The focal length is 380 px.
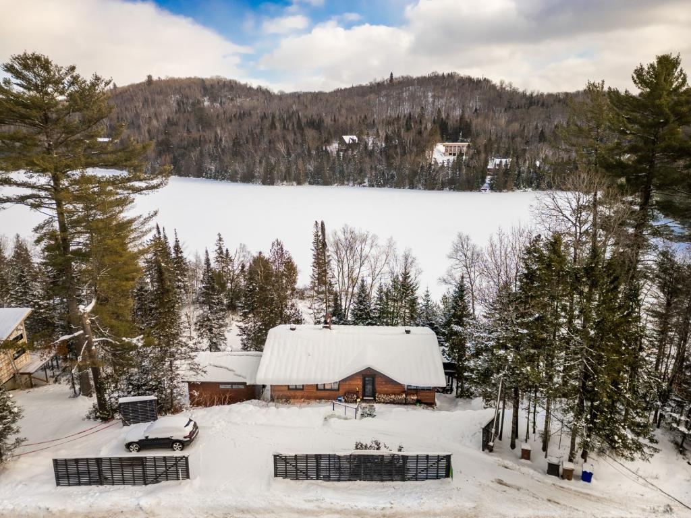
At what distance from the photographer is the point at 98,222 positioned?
49.6 feet

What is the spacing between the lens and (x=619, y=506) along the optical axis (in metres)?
11.5

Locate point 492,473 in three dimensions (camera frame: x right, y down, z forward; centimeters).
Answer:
(504, 735, 1301)

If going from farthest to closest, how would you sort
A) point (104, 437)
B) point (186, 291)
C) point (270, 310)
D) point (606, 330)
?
point (186, 291), point (270, 310), point (104, 437), point (606, 330)

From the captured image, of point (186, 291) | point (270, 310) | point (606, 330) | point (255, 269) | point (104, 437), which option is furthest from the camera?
point (186, 291)

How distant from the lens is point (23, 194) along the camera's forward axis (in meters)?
14.5

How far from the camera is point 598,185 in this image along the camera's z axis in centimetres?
1564

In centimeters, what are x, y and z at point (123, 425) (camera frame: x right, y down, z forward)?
(-894, 671, 1528)

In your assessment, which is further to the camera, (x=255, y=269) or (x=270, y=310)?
(x=255, y=269)

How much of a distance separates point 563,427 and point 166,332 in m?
17.5

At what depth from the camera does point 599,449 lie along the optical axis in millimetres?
12727

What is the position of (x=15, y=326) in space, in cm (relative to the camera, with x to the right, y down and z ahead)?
(-1898, 386, 2184)

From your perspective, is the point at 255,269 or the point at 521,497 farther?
the point at 255,269

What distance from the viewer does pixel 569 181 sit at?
623 inches

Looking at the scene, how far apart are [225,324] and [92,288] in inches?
699

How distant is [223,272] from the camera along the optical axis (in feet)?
145

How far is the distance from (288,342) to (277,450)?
9902 mm

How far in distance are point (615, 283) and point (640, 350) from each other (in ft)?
10.1

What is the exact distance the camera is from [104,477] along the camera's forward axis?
38.4 ft

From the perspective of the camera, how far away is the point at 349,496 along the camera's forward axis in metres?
11.3

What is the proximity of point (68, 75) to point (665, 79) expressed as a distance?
22.7 meters

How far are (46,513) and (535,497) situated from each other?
14100 mm
